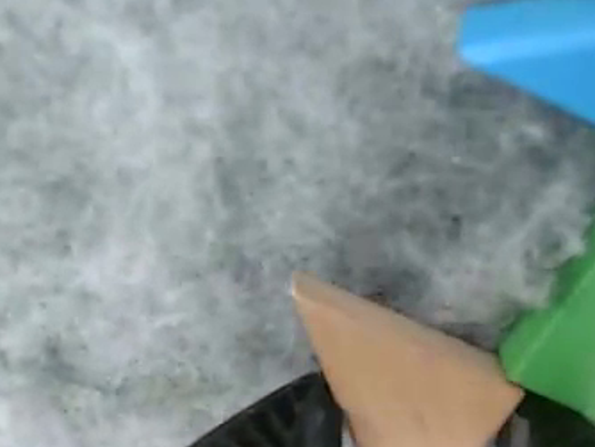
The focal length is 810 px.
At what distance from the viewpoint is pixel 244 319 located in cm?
12.7

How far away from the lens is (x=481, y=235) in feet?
0.381

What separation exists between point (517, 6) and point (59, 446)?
0.102 m

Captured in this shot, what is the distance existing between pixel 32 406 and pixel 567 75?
0.326 feet

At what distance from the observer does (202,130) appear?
115 millimetres

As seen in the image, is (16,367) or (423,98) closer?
(423,98)

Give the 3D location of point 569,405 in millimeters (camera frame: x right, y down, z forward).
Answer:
(42, 28, 122)

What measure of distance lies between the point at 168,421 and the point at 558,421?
0.063 m

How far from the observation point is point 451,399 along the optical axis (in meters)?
0.118

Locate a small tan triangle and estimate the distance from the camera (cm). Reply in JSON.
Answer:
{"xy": [410, 396], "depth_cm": 11.8}

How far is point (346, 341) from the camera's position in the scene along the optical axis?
0.119m

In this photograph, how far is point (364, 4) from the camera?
0.343 feet

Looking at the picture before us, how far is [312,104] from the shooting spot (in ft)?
0.365

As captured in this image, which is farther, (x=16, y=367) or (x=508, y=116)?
(x=16, y=367)

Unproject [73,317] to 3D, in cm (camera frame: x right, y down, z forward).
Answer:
(-3.5, 1.5, 13.0)

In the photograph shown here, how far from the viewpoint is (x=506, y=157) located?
0.111 meters

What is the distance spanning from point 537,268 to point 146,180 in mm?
58
